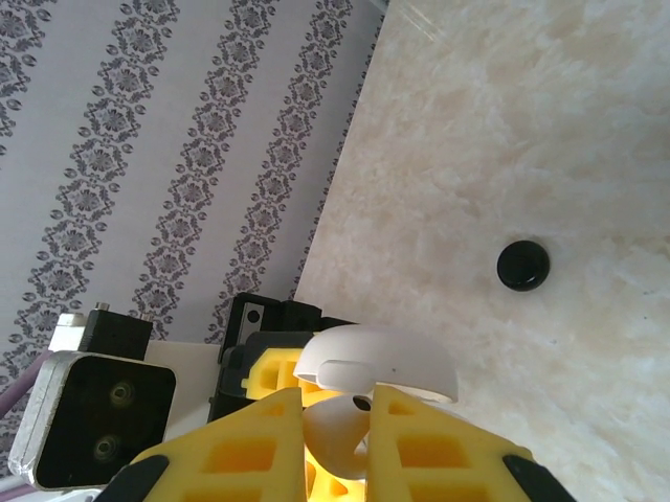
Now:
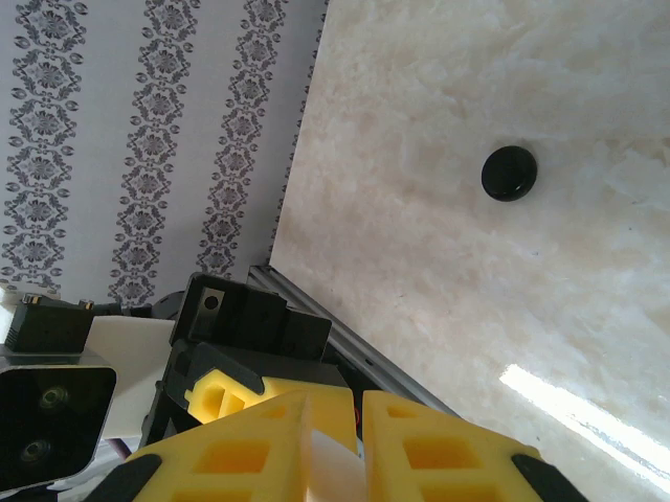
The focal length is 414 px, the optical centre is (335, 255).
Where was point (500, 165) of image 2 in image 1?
[514, 258]
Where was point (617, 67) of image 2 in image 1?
[614, 177]
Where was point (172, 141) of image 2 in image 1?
[197, 226]
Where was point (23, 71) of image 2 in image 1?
[79, 155]
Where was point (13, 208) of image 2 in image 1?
[37, 276]
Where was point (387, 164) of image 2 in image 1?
[403, 257]
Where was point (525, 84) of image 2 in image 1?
[532, 189]
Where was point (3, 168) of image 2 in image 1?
[39, 238]
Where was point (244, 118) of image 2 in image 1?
[266, 211]
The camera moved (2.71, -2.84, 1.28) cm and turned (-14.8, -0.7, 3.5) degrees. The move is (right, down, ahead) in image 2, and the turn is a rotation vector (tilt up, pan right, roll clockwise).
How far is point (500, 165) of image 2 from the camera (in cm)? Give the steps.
Match in image 1: (514, 258)
Lens distortion: small
Without the rotation = (514, 258) rotated by (14.8, 0.7, -3.5) degrees = (523, 137)
Shift in y = 137 - 165 = -28 px
Pixels from centre = 137 - 255 = -118 px
Depth = (focal length × move down - pixels from centre × move ahead) / shift = (414 × (-2.84) - (-118) × 1.28) / (-28) = (-1175.76 - (-151.04)) / (-28) = -1024.72 / (-28) = 36.6 cm
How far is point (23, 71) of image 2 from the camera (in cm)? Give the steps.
Match in image 1: (79, 155)
Lens distortion: small
Without the rotation = (79, 155) rotated by (14.8, 0.7, -3.5) degrees = (52, 51)
Shift in x = 52 - 23 = 29 px
Pixels from centre = 52 - 335 = -283 px
Depth = (focal length × move right - pixels from centre × move ahead) / shift = (414 × 2.71 - (-283) × 1.28) / 29 = (1121.94 - (-362.24)) / 29 = 1484.18 / 29 = 51.2 cm
